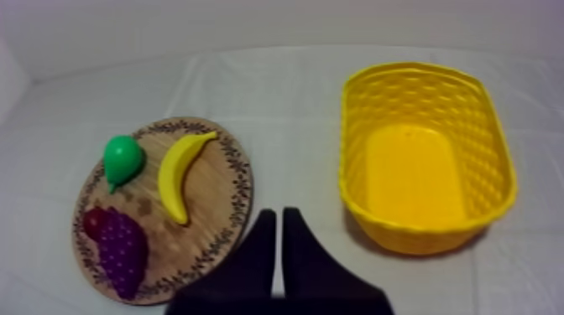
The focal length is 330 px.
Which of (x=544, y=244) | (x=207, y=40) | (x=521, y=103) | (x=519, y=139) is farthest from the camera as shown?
(x=207, y=40)

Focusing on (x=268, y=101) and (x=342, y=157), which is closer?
(x=342, y=157)

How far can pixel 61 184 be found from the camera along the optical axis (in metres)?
0.498

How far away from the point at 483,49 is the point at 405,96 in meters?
0.283

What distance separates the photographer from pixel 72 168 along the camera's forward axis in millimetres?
517

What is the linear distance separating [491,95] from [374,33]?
9.47 inches

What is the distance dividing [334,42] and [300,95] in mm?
154

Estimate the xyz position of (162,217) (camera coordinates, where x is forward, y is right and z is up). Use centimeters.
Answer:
(42.1, -17.8, -8.1)

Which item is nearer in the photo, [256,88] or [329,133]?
[329,133]

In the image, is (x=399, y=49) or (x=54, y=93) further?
(x=54, y=93)

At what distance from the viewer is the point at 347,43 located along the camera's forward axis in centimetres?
58.7

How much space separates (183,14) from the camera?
58.3 cm

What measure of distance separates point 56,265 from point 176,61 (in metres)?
0.472

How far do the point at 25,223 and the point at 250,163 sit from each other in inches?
18.20

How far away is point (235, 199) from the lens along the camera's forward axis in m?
0.410

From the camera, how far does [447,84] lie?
1.236 ft

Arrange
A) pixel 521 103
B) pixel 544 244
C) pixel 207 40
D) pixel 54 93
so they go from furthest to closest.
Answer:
pixel 54 93 > pixel 207 40 > pixel 521 103 > pixel 544 244

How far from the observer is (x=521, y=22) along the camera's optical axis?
1.513 ft

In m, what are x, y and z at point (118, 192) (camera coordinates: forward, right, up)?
(0.461, -0.272, -0.052)

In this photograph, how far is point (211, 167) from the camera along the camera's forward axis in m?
0.451

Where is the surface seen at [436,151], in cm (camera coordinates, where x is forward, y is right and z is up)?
(41.7, 19.8, 1.1)

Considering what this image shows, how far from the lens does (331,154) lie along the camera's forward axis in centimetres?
44.3

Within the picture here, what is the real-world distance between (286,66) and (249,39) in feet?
0.364
